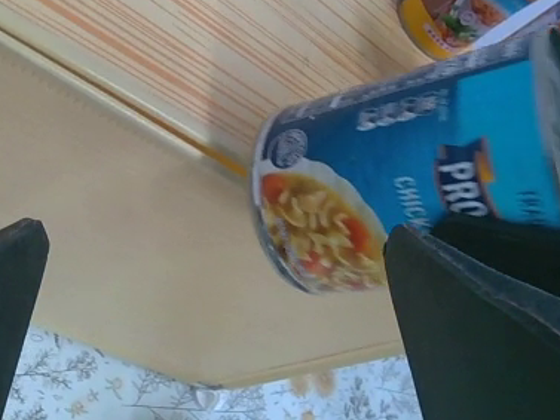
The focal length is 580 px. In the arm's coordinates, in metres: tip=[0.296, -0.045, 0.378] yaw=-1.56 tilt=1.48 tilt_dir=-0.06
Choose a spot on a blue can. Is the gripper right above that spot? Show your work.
Blue can: pixel (489, 132)
Going straight down, the gripper lands at: (90, 305)
Error right in the image ≈ 0.062 m
Error up in the image ≈ 0.032 m
Image right, in the arm's axes = (cos(yaw), sin(yaw)) = (cos(-1.56), sin(-1.56)) = (0.011, -1.000)
Image up, in the arm's axes = (-sin(yaw), cos(yaw)) = (1.000, 0.011)
Move = error right × image right + error up × image up = 0.062 × (0.011, -1.000) + 0.032 × (1.000, 0.011) = (0.033, -0.062) m
Goal = tip + move = (0.296, -0.045) + (0.033, -0.062) = (0.329, -0.107) m
Length of the move = √(0.033² + (-0.062)²) = 0.070 m
Lined up (within 0.02 m)? 0.070 ≥ 0.02, so no
